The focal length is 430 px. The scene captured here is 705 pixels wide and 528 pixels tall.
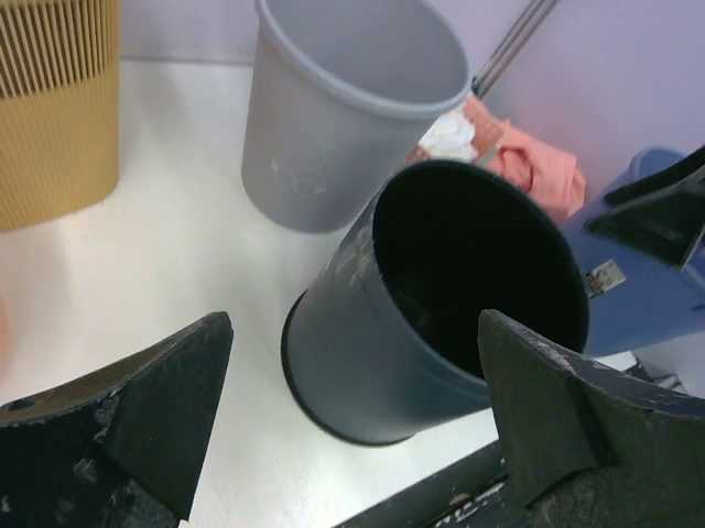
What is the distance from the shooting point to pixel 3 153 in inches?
14.71

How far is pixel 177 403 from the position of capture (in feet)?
0.342

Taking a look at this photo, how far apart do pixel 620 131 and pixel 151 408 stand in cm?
91.1

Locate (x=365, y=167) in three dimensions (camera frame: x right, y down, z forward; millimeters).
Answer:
(7, -109, 491)

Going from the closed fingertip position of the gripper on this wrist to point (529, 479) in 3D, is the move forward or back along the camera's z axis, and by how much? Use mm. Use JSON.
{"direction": "back", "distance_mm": 45}

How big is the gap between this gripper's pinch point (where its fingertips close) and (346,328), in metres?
0.215

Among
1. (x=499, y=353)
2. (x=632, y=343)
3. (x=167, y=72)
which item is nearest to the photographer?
(x=499, y=353)

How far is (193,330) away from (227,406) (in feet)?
1.293

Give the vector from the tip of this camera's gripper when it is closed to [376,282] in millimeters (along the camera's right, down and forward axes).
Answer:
(14, -6, 161)

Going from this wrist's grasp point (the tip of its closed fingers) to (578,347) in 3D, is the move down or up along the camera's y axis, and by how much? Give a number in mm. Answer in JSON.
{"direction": "down", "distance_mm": 52}

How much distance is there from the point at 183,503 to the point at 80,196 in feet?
1.612

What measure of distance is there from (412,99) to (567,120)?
0.480 metres

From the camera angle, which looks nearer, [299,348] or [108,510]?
[108,510]

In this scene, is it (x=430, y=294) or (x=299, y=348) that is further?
(x=430, y=294)

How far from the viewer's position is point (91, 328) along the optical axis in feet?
1.506

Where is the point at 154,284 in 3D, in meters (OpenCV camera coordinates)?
(-0.242, 0.025, 0.506)

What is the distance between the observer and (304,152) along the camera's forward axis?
0.476 meters

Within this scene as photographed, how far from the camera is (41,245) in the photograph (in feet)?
1.569

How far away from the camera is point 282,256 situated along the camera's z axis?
58.9cm

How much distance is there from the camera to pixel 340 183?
0.514 meters

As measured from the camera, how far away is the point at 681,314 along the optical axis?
0.492 m

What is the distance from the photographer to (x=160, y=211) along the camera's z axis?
0.552m

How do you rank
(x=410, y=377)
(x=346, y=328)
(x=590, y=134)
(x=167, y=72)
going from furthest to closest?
(x=590, y=134)
(x=167, y=72)
(x=346, y=328)
(x=410, y=377)

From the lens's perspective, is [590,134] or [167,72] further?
[590,134]

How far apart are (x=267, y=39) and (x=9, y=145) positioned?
24.6 cm

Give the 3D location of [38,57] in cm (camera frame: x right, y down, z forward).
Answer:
(-24.0, -15.4, 31.8)

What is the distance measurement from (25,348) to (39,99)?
245 millimetres
